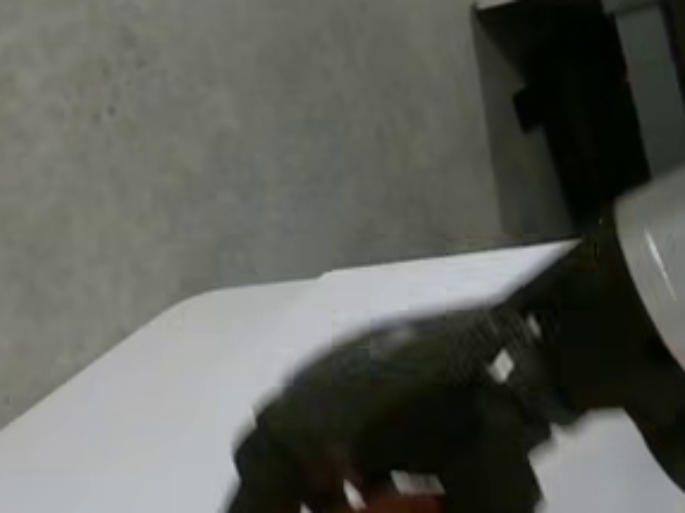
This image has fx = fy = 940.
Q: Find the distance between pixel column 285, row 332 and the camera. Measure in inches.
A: The camera is 30.9 in from pixel column 285, row 332.
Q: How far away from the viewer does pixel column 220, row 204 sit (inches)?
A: The camera is 42.2 in from pixel column 220, row 204.
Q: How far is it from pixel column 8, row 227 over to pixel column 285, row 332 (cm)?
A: Roughly 26.6 cm in a straight line.
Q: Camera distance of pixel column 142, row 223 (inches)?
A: I'd say 37.9 in.
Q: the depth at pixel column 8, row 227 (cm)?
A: About 81.9 cm from the camera.
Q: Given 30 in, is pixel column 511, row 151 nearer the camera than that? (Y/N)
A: N
